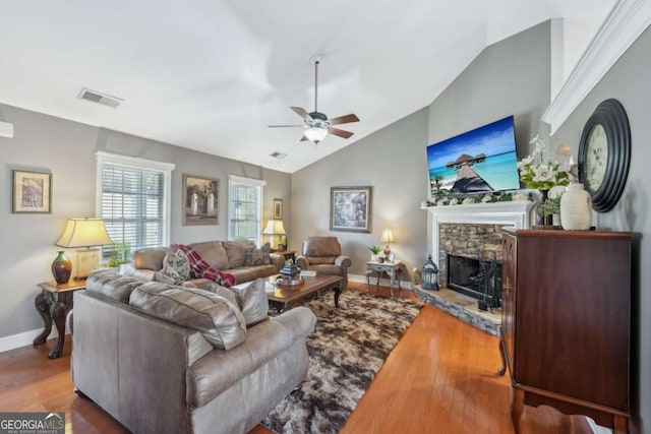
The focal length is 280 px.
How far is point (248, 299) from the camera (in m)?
1.893
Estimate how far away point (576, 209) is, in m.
1.675
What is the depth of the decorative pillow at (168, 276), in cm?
212.3
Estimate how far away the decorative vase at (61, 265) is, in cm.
291.6
